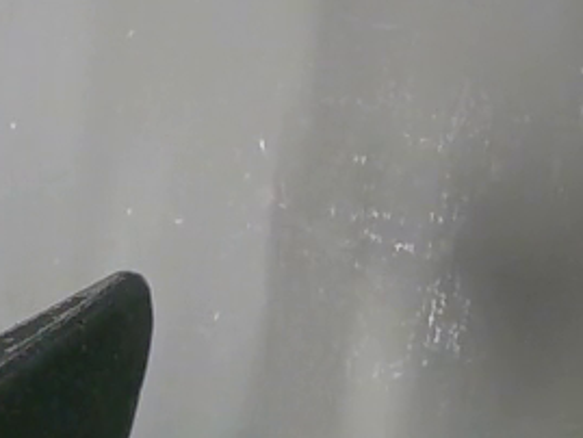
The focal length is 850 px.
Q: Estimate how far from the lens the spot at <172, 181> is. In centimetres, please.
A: 22.6 cm
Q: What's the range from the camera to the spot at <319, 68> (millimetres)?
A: 192 mm
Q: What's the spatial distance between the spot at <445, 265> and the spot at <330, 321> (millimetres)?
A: 34 mm
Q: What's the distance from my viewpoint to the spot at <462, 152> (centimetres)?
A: 16.9 cm
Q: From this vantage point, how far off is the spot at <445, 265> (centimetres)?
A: 17.4 cm
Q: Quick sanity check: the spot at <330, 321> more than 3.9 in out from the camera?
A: yes
